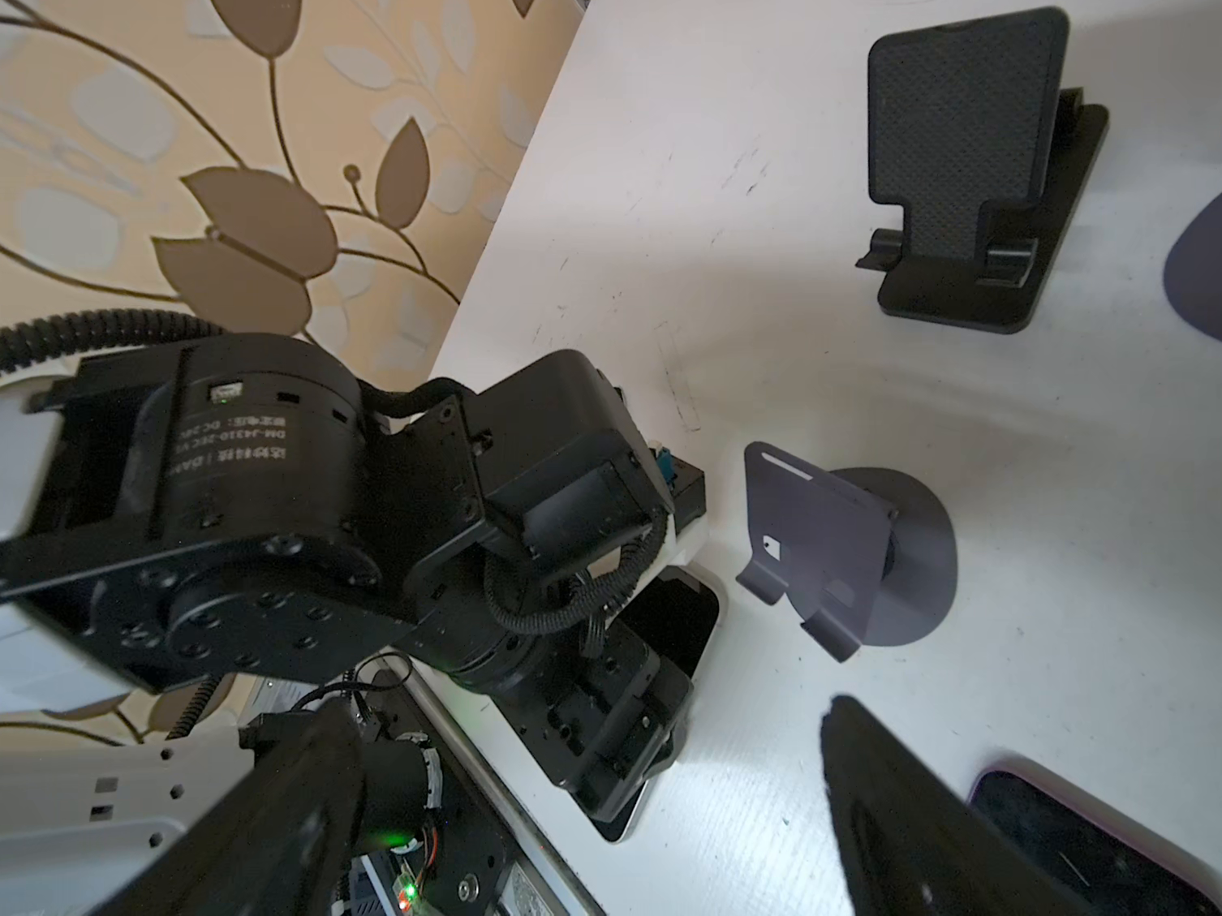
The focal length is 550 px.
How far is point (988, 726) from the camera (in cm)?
22.8
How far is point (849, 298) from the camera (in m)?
0.325
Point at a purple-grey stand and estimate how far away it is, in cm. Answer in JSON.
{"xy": [849, 532], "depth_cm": 19.8}
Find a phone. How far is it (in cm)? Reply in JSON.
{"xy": [1093, 863], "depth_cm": 19.2}
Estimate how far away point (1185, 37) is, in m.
0.260
